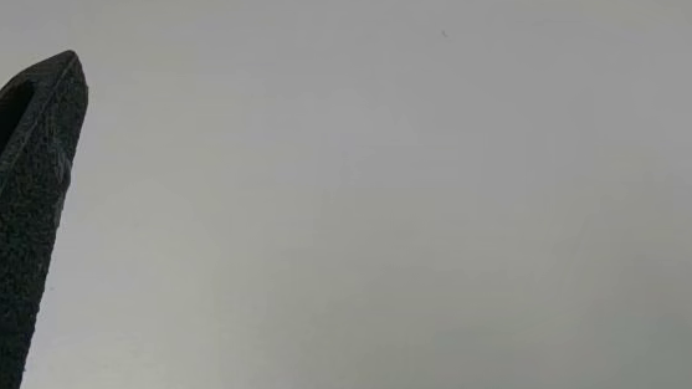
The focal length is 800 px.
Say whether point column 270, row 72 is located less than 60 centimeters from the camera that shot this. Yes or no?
Yes.
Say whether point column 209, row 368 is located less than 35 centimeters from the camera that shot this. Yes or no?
Yes.
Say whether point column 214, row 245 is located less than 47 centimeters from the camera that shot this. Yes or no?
Yes.
